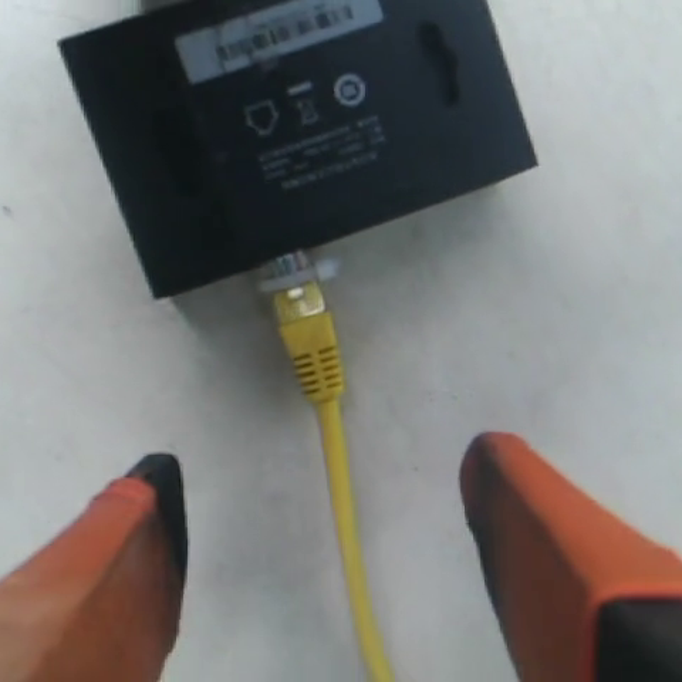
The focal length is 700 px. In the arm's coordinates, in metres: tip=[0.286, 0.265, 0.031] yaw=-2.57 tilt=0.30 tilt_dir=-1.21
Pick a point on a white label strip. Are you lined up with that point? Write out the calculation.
White label strip: at (290, 27)
Going straight down, the gripper lands at: (315, 441)
Gap right in the picture: about -0.007 m
Gap up in the picture: about 0.089 m
Picture right, in the arm's axes = (cos(yaw), sin(yaw)) = (cos(-2.57), sin(-2.57)) = (-0.841, -0.541)
Picture up, in the arm's axes = (-sin(yaw), cos(yaw)) = (0.541, -0.841)
Move = gap right * picture right + gap up * picture up = -0.007 * (-0.841, -0.541) + 0.089 * (0.541, -0.841) = (0.054, -0.071) m
New position = tip + move = (0.286, 0.265) + (0.054, -0.071) = (0.340, 0.194) m
Length of the move = sqrt(0.054^2 + (-0.071)^2) = 0.089 m
Lined up (within 0.02 m)? 0.089 >= 0.02, so no
